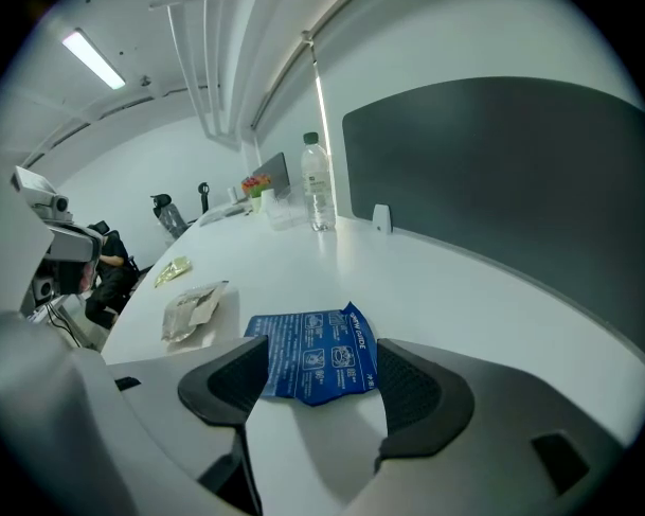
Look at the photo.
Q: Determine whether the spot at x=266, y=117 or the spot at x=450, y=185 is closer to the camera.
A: the spot at x=450, y=185
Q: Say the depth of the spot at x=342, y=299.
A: approx. 18 cm
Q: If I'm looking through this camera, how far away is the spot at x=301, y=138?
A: approx. 98 cm
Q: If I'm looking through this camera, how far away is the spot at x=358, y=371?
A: approx. 10 cm
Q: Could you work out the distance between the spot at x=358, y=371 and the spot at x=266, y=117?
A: approx. 213 cm
